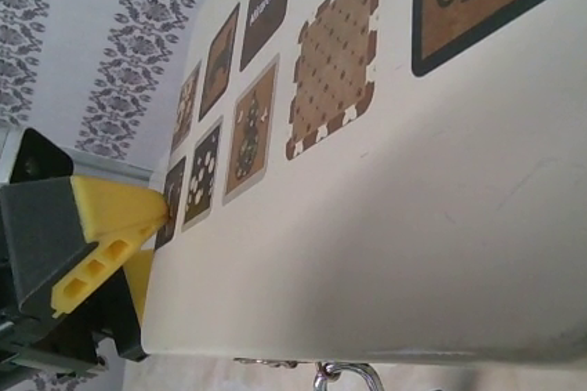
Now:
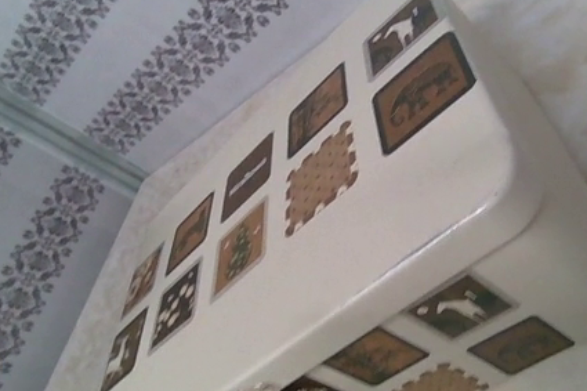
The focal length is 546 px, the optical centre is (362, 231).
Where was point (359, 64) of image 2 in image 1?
out of view
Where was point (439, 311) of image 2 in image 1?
moved
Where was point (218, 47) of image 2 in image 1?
[172, 8]
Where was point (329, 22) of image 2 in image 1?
out of view
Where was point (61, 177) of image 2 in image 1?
hidden
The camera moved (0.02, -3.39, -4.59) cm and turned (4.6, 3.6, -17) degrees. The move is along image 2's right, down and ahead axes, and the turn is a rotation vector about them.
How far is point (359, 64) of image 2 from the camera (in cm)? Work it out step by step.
Same point in image 1: out of view, so can't triangulate
Depth ≈ 23.4 cm
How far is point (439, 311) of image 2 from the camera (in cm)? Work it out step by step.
Same point in image 1: it moved, so can't triangulate
Depth ≈ 17.1 cm
